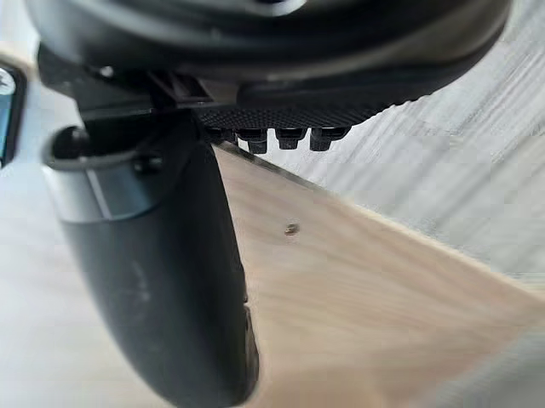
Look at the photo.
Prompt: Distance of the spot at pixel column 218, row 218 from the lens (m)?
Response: 0.063 meters.

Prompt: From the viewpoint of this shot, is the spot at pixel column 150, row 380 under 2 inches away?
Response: No.

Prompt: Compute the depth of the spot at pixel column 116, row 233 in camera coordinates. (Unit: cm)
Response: 4.8 centimeters.

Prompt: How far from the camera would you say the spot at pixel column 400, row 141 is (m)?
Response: 0.872 meters.

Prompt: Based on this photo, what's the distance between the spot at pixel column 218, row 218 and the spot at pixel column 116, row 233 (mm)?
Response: 22 millimeters.

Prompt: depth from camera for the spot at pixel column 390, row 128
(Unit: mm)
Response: 927 millimeters.

